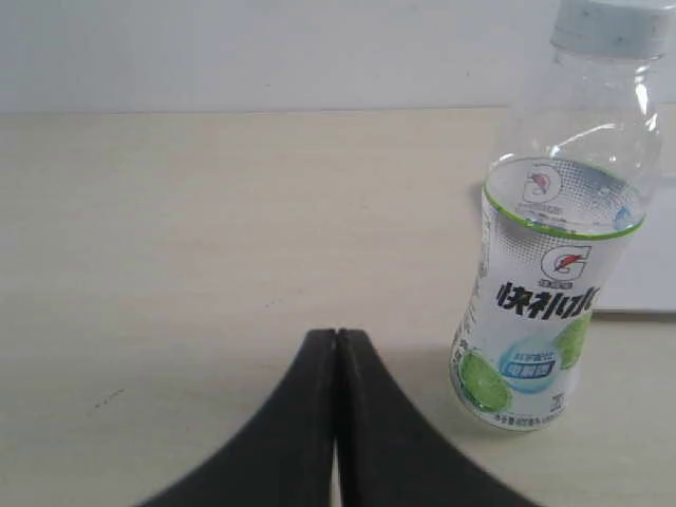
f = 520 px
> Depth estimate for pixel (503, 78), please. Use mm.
Depth: 664mm.
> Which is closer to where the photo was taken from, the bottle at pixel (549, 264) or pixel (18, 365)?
The bottle at pixel (549, 264) is closest.
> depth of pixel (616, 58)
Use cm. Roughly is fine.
Depth: 19cm.
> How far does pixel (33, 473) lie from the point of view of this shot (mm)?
I'd say 278mm.
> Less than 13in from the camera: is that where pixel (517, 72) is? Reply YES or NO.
NO
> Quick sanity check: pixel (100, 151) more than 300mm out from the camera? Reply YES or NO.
YES
